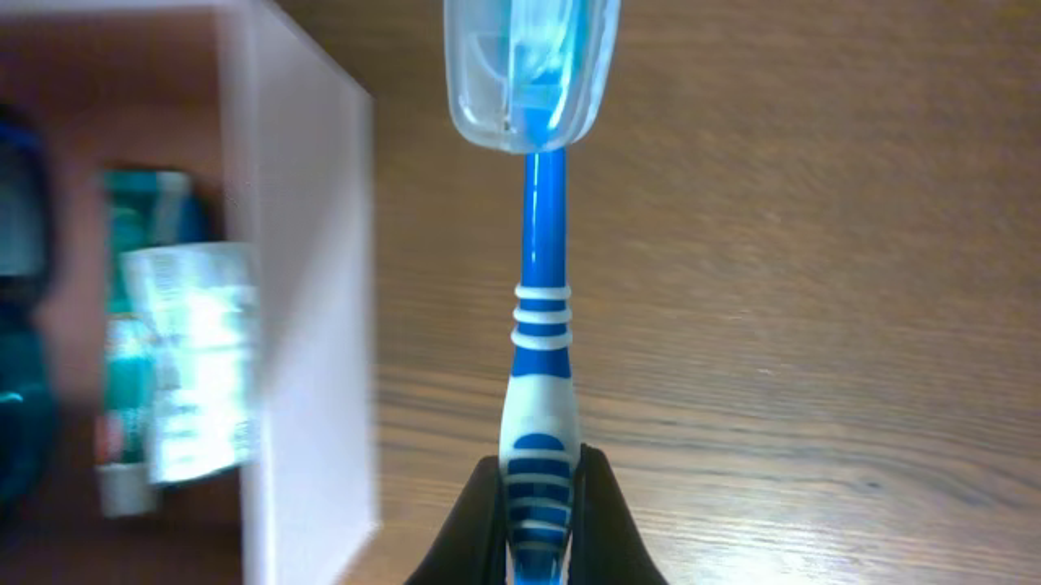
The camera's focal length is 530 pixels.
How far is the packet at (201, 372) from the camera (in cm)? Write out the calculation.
Actual size: about 8.5 cm
Opposite edges: (187, 244), (213, 474)
Apparent size = sqrt((213 - 187)^2 + (474 - 244)^2) = 231 px
Depth = focal length * actual size / apparent size = 530 * 8.5 / 231 = 19.5 cm
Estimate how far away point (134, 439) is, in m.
0.216
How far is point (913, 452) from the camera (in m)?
0.212
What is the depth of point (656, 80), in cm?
21.6
